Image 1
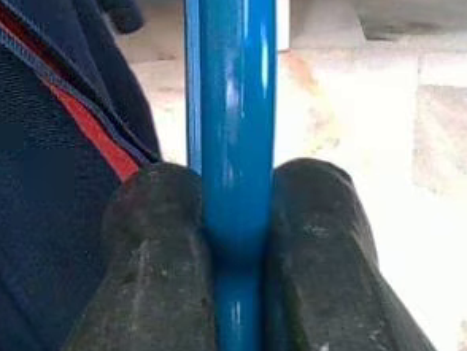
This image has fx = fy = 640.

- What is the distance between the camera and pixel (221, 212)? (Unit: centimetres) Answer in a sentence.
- Seen from the camera, pixel (221, 212) lies at a depth of 7.8 cm.
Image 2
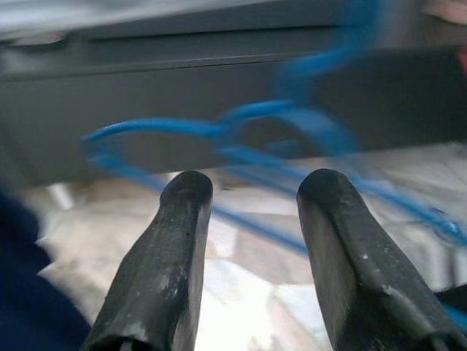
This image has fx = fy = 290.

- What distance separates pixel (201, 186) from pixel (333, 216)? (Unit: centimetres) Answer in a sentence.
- A straight line from pixel (201, 186) to pixel (333, 216) would be 3.9 cm long.
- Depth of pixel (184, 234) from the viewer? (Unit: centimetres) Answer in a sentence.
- From the viewpoint of this photo, pixel (184, 234) is 6.5 cm away.
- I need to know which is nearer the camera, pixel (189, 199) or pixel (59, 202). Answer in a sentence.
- Weighing pixel (189, 199) against pixel (59, 202) for camera distance, the nearer is pixel (189, 199).
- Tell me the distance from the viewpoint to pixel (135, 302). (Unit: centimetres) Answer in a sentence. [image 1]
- The depth at pixel (135, 302) is 6.4 cm.
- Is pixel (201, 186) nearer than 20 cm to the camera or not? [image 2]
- yes
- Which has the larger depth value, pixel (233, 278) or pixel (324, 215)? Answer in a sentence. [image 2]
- Between pixel (233, 278) and pixel (324, 215), the one lying at greater depth is pixel (233, 278).
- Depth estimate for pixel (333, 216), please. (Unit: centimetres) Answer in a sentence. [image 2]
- Relative to the camera, pixel (333, 216) sits at a depth of 7.3 cm.
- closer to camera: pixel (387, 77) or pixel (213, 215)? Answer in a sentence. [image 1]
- Checking pixel (387, 77) against pixel (213, 215), the one with less depth is pixel (213, 215).
